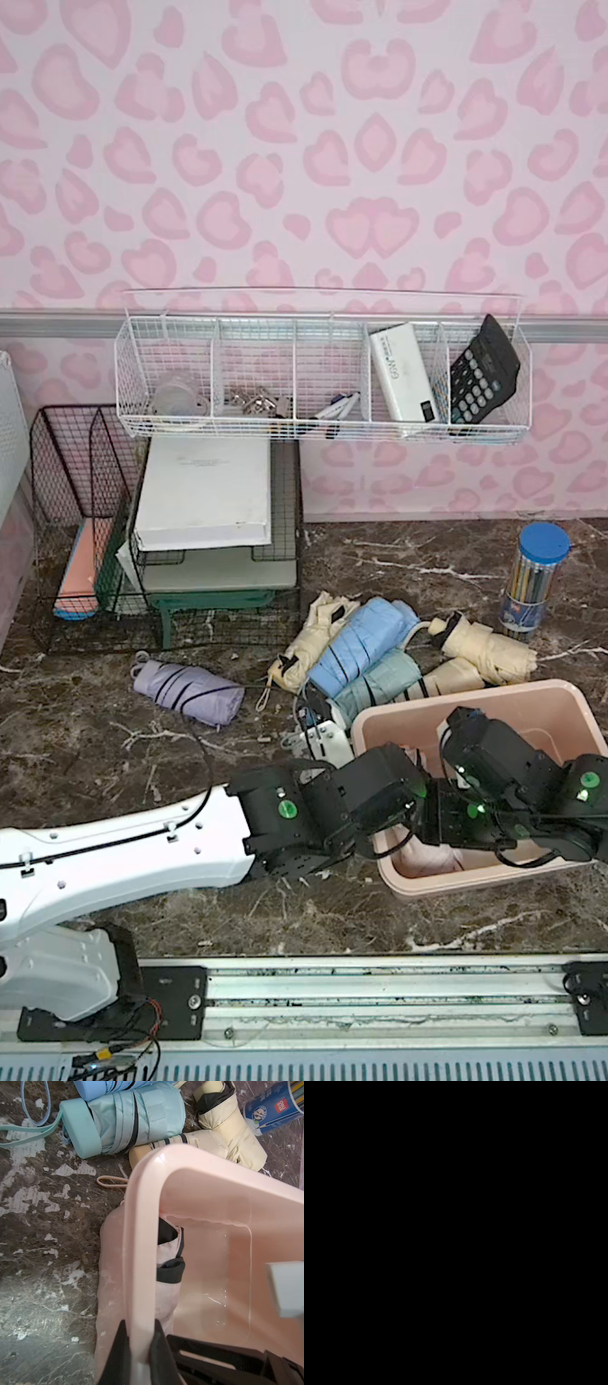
What side-to-side motion aligns the claw with the pencil tube seen at (271, 1106) in cm? 21.8 cm right.
Based on the hand-eye camera, up or down to aim at the pencil tube seen at (271, 1106)? Up.
